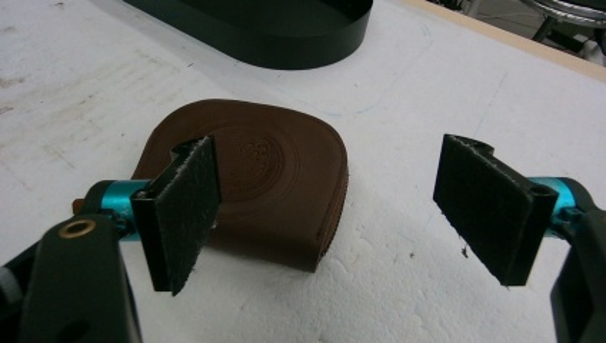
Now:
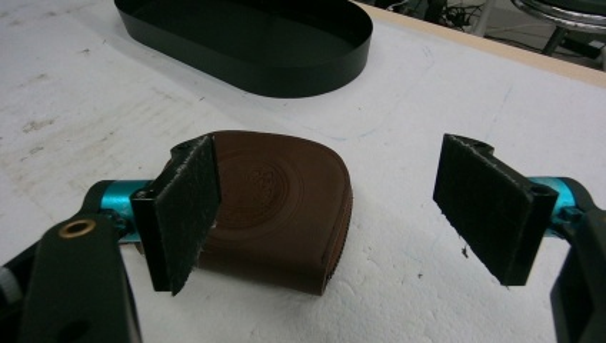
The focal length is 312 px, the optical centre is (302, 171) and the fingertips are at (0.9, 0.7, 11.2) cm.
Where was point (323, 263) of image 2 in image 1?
[318, 240]
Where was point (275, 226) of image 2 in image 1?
[269, 201]
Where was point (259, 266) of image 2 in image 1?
[251, 241]
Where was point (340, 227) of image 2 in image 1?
[336, 205]
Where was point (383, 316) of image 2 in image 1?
[375, 294]
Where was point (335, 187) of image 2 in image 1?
[331, 164]
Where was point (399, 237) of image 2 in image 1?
[392, 217]
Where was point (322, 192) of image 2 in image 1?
[318, 168]
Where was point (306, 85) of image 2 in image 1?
[302, 57]
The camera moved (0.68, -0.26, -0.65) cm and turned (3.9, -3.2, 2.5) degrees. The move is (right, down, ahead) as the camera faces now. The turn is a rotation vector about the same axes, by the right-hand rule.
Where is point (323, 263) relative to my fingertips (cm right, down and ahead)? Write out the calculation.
Match in image 1: (318, 240)
Lens distortion: small
With the camera's turn undone = (318, 240) rotated by (-3.9, 3.2, -2.5) degrees = (340, 262)
Disparity in x = 340 − 323 = 17 px
Pixels from centre = 340 − 302 = 38 px
Depth = (focal length × move right − pixels from centre × move ahead) ÷ disparity = (312 × 0.68 − 38 × (-0.65)) ÷ 17 = (212.16 − (-24.7)) ÷ 17 = 236.86 ÷ 17 = 13.9 cm
Right of the camera = (x − centre x) × depth ÷ focal length = (323 − 302) × 13.9 ÷ 312 = 0.9 cm
Down from the camera = (y − centre y) × depth ÷ focal length = (263 − 171) × 13.9 ÷ 312 = 4.1 cm
Offset = (right, down, depth) − fingertips = (0.9, 4.1, 13.9) − (0.9, 0.7, 11.2) = (0.0, 3.4, 2.7) cm
Between the fingers? no
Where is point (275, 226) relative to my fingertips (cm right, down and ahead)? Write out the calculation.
Match in image 1: (269, 201)
Lens distortion: small
With the camera's turn undone = (269, 201) rotated by (-3.9, 3.2, -2.5) degrees = (288, 223)
Disparity in x = 288 − 275 = 13 px
Pixels from centre = 288 − 302 = -14 px
Depth = (focal length × move right − pixels from centre × move ahead) ÷ disparity = (312 × 0.68 − (-14) × (-0.65)) ÷ 13 = (212.16 − 9.1) ÷ 13 = 203.06 ÷ 13 = 15.6 cm
Right of the camera = (x − centre x) × depth ÷ focal length = (275 − 302) × 15.6 ÷ 312 = -1.3 cm
Down from the camera = (y − centre y) × depth ÷ focal length = (226 − 171) × 15.6 ÷ 312 = 2.8 cm
Offset = (right, down, depth) − fingertips = (-1.3, 2.8, 15.6) − (0.9, 0.7, 11.2) = (-2.2, 2.1, 4.4) cm
Between the fingers? no
